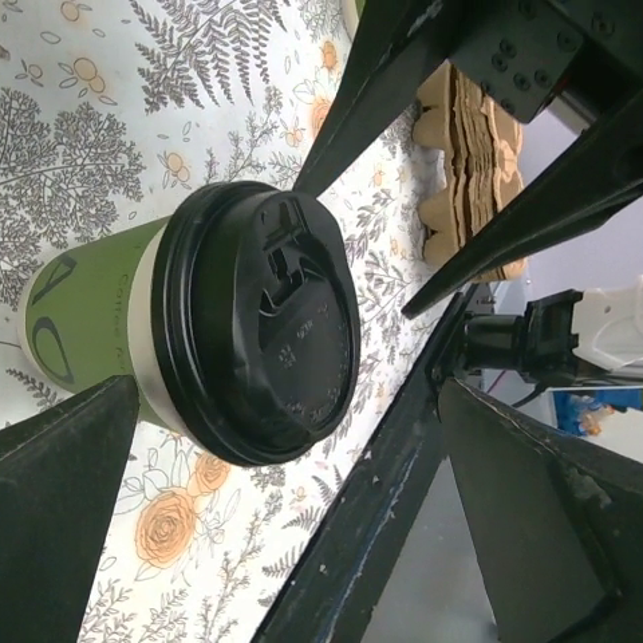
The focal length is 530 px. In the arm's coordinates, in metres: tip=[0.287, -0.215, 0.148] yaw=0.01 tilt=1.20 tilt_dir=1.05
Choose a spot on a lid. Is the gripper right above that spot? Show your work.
Lid: at (255, 302)
Spot straight below the gripper: (284, 389)
Gap right in the image ~ -0.015 m
Gap up in the image ~ 0.023 m
Image right, in the arm's axes = (cos(yaw), sin(yaw)) = (cos(0.01), sin(0.01)) = (1.000, 0.010)
Image up, in the arm's axes = (-sin(yaw), cos(yaw)) = (-0.010, 1.000)
Move = gap right * image right + gap up * image up = -0.015 * (1.000, 0.010) + 0.023 * (-0.010, 1.000) = (-0.015, 0.023) m
New position = tip + move = (0.287, -0.215) + (-0.015, 0.023) = (0.272, -0.192) m
Distance to move = sqrt((-0.015)**2 + 0.023**2) = 0.027 m
Lined up (within 0.02 m)? 0.027 >= 0.02, so no
